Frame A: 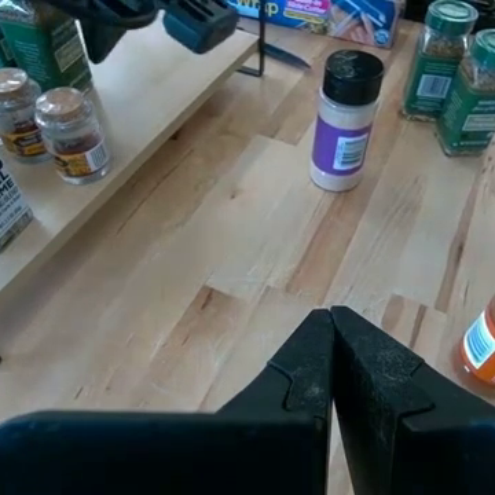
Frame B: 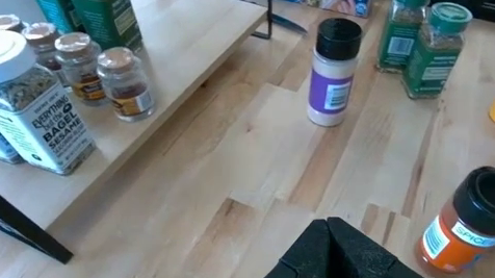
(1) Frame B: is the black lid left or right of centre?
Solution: Right
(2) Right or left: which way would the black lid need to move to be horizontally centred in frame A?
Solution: Left
